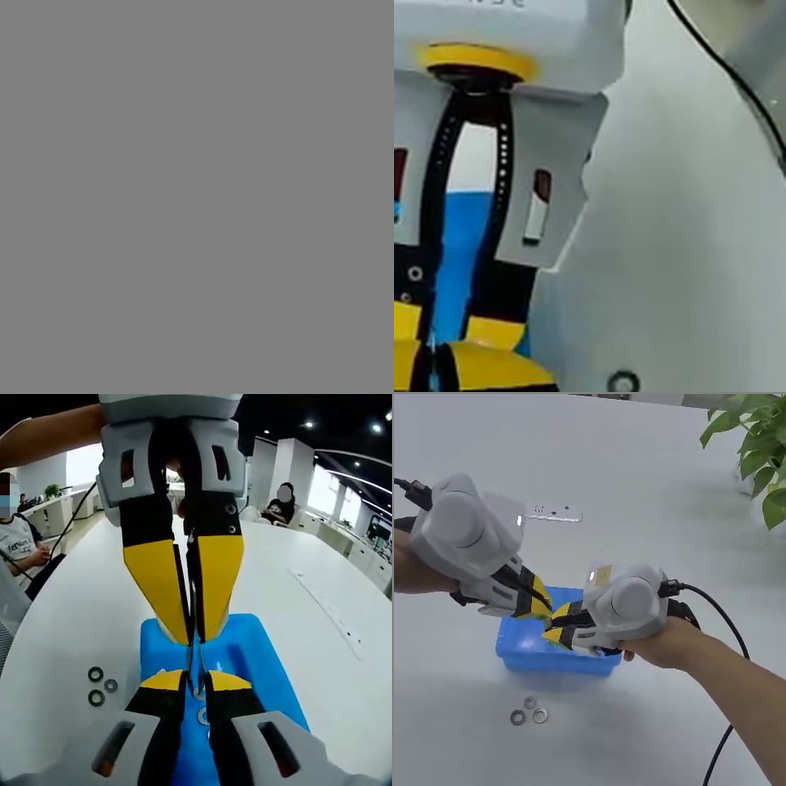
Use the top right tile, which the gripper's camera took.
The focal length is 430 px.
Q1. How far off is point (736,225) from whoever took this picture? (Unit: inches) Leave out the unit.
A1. 12.0

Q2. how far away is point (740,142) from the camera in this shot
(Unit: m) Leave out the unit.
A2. 0.353

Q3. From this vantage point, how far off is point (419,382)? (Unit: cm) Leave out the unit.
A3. 9.2

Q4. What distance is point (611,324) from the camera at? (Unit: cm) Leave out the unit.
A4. 24.9

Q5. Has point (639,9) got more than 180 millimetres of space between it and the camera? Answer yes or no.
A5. Yes.

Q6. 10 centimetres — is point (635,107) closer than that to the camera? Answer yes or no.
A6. No.

